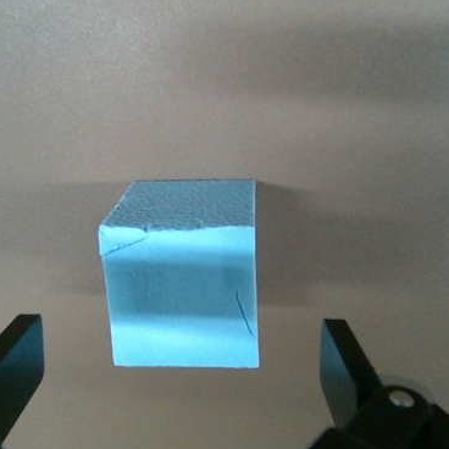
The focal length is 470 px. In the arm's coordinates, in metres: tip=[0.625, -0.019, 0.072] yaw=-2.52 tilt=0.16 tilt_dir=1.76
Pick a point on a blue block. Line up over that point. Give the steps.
Blue block: pixel (179, 277)
Spot straight below the gripper: (189, 315)
Gap right in the picture: about -0.003 m
Gap up in the picture: about 0.016 m
Picture right, in the arm's axes = (cos(yaw), sin(yaw)) = (cos(-2.52), sin(-2.52)) = (-0.813, -0.582)
Picture up, in the arm's axes = (-sin(yaw), cos(yaw)) = (0.582, -0.813)
Move = gap right * picture right + gap up * picture up = -0.003 * (-0.813, -0.582) + 0.016 * (0.582, -0.813) = (0.012, -0.011) m
Target = tip + move = (0.625, -0.019) + (0.012, -0.011) = (0.637, -0.030) m
Distance to move = sqrt(0.012^2 + (-0.011)^2) = 0.016 m
Already lined up (within 0.02 m)? 0.016 < 0.02, so yes
